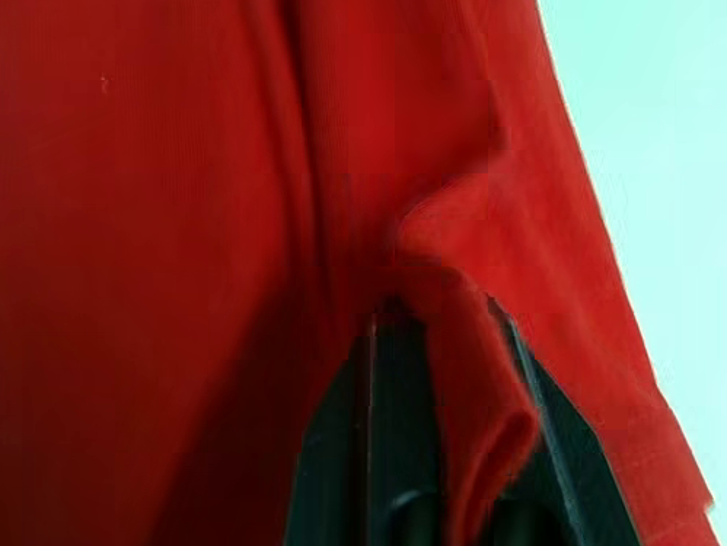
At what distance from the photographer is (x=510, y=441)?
0.062 meters

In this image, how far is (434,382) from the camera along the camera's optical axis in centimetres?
6.9

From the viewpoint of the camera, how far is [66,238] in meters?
0.097

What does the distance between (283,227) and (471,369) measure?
0.151 ft

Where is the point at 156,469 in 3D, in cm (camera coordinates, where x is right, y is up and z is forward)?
(-3.1, -2.9, 8.8)

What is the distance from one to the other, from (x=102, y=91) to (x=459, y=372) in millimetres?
80

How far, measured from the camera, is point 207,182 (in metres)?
0.100

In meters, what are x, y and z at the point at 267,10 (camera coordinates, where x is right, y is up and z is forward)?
(-0.019, 0.051, 0.108)

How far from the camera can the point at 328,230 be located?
9.9 centimetres

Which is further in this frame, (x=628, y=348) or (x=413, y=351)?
(x=628, y=348)

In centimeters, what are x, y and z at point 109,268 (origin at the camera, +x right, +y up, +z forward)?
(-4.2, 0.1, 9.6)

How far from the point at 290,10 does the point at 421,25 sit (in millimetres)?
26

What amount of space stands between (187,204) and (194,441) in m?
0.039

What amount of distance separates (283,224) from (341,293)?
0.016 metres

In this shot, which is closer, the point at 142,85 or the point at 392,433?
the point at 392,433

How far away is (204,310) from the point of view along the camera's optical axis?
0.313 feet

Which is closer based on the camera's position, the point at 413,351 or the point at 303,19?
the point at 413,351

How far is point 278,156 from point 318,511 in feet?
0.209

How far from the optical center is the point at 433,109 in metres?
0.110

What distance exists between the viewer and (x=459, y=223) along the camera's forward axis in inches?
3.91

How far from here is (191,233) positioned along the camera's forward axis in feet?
0.321
